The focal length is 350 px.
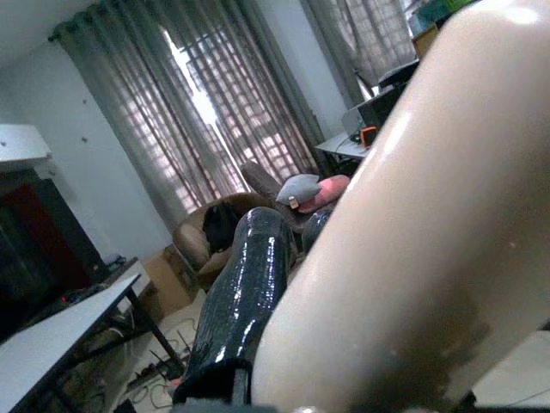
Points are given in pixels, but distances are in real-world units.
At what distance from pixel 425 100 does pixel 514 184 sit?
0.023 meters

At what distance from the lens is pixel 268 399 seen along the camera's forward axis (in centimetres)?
5.7

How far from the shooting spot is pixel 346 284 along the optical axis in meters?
0.066

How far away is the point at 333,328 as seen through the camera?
63mm

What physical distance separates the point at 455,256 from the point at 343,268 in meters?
0.020

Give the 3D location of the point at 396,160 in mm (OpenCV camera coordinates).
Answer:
(24, -8, 68)

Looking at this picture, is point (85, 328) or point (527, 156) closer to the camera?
point (527, 156)

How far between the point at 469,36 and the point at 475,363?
6.4cm

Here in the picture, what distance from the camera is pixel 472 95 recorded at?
0.063 m

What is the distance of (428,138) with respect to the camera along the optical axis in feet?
0.217

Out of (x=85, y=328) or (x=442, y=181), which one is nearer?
(x=442, y=181)

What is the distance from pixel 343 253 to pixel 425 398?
0.031 meters

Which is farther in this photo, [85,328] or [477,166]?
[85,328]

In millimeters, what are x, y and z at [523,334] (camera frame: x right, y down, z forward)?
(50, 26, 70)

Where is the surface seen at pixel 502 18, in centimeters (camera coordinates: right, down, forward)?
(4.3, -3.4, 6.5)

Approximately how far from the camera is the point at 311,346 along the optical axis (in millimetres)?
62

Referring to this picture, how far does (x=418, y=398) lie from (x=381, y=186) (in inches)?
1.58

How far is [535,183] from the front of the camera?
2.18 inches

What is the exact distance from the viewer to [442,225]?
0.201 ft

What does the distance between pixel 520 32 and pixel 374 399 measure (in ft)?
0.233

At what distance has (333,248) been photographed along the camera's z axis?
2.80 inches
